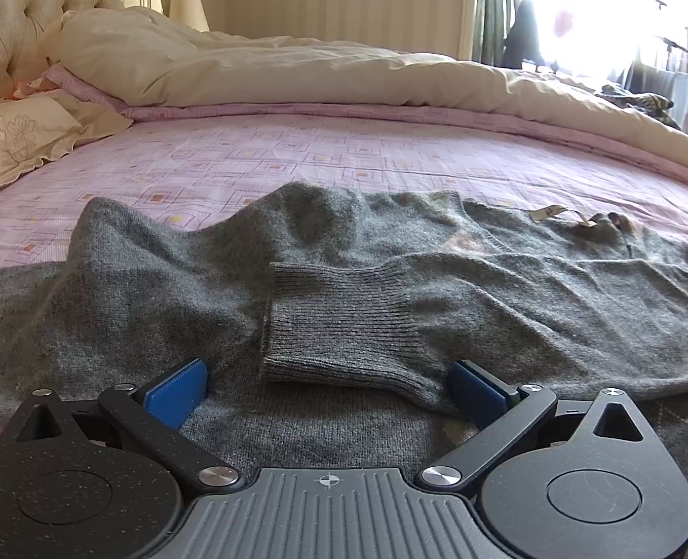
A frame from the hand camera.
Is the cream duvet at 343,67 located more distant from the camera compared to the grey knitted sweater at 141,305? yes
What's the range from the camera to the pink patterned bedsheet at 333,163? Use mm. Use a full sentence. The estimated depth of the pink patterned bedsheet at 333,163 from the camera is 344 mm.
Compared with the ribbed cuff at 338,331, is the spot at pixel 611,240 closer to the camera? no
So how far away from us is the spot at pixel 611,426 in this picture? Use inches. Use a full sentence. The range from the camera to the spot at pixel 611,426 is 3.0 in.
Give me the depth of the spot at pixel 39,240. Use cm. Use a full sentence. From the lens, the spot at pixel 39,240 is about 21.0 cm away.
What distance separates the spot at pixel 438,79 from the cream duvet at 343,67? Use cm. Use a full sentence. The distance of the spot at pixel 438,79 from the cream duvet at 343,67 is about 15.1 cm.
